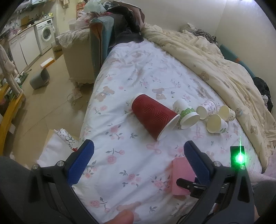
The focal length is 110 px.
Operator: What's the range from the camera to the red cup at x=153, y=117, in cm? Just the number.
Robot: 24.9
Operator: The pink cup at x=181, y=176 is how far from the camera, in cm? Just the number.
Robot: 20.0
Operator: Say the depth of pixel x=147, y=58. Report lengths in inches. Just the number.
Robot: 20.3
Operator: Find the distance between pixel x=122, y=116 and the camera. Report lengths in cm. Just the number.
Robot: 29.8
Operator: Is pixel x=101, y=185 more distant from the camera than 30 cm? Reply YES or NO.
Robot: NO
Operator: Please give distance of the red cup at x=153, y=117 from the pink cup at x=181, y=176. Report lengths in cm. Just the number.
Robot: 15.9
